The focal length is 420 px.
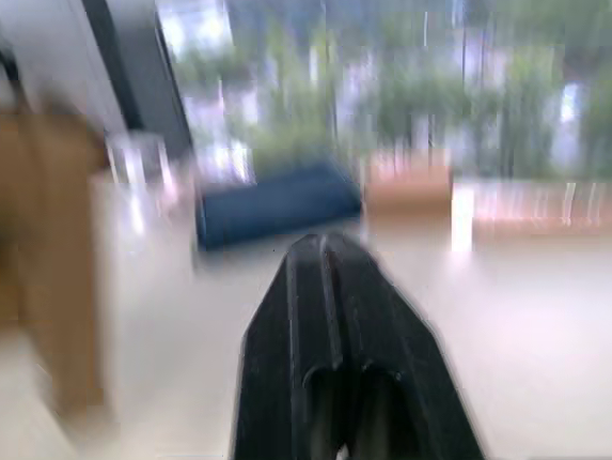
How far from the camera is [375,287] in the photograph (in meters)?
0.073

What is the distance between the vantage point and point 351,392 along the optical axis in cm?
6.4

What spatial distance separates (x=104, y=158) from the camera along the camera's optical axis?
0.193 m

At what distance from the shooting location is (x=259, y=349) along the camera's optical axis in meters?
0.064

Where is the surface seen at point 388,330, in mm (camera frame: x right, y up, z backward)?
(13, -16, -66)

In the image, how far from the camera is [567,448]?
214 mm

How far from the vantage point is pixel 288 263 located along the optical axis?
7.9 cm

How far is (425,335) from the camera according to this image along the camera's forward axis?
6.7cm

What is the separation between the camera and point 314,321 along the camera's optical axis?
0.218 ft

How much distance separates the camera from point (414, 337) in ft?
0.218
